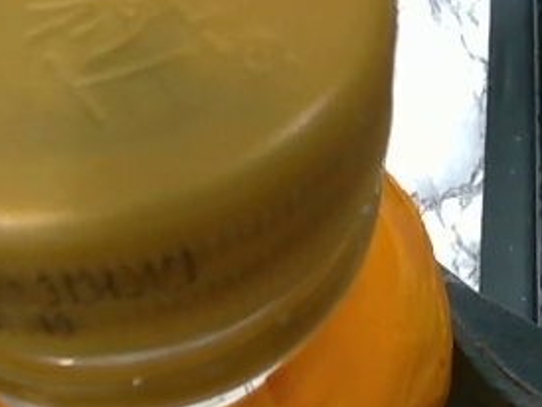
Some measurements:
<question>Estimate the camera's range to point (459, 214).</question>
<answer>Approximately 411 mm</answer>
<question>Give me the depth of point (519, 40).</question>
<answer>Approximately 491 mm</answer>
<question>What's farther from the viewpoint: point (345, 18) or point (440, 26)?</question>
<answer>Point (440, 26)</answer>
<question>Point (335, 188) or point (483, 204), farther from camera?</question>
<answer>Point (483, 204)</answer>
<question>Any idea how far point (483, 204) is from point (459, 214)?</question>
<answer>Approximately 18 mm</answer>
<question>How far is point (244, 228) from where the picture was taken?</question>
<answer>Approximately 42 mm</answer>
